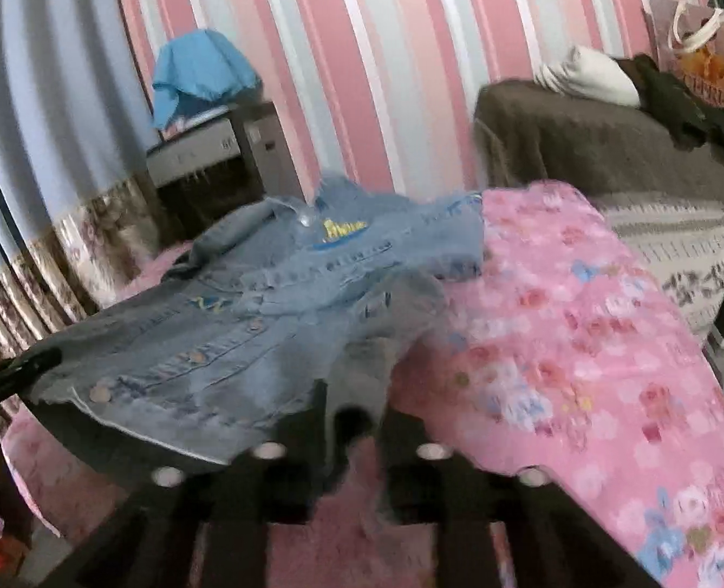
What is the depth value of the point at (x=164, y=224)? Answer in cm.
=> 103.9 centimetres
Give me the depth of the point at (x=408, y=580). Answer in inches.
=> 5.5 inches
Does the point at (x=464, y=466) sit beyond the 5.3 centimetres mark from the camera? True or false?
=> True
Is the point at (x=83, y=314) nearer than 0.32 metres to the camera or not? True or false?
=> False
